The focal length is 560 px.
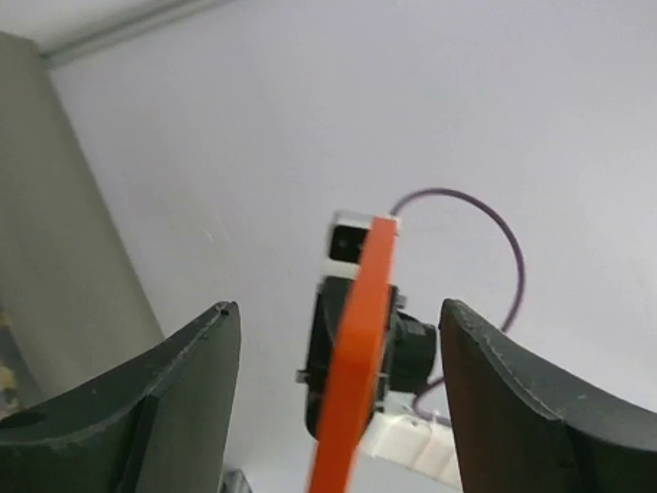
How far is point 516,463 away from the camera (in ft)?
0.269

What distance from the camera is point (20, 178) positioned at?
24.67 inches

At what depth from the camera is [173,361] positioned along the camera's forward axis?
10.0cm

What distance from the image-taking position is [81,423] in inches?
2.79

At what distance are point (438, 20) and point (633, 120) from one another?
33.1 centimetres

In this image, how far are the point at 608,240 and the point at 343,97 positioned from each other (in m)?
0.469

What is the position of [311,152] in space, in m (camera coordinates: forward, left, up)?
(0.847, 0.025, 0.142)

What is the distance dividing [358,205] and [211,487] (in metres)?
0.759

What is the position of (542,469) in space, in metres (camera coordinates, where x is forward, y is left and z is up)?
(0.072, -0.027, -0.029)

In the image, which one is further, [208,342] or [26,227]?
[26,227]

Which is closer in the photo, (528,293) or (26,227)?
(26,227)

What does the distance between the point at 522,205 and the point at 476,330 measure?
2.612ft

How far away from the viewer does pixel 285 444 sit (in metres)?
0.967

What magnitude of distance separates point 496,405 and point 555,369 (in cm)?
1.3

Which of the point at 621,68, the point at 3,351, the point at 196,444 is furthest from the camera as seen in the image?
the point at 621,68

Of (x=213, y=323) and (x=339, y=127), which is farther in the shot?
(x=339, y=127)

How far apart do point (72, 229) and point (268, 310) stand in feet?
1.066

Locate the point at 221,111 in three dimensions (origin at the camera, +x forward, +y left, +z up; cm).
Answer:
(83.5, 15.9, 20.0)

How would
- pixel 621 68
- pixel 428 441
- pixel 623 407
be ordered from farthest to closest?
pixel 621 68
pixel 428 441
pixel 623 407

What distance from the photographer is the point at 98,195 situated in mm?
813

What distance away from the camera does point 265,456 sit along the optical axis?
3.191 ft

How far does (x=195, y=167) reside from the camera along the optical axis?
85.4 centimetres

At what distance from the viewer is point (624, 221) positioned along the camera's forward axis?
2.842 feet
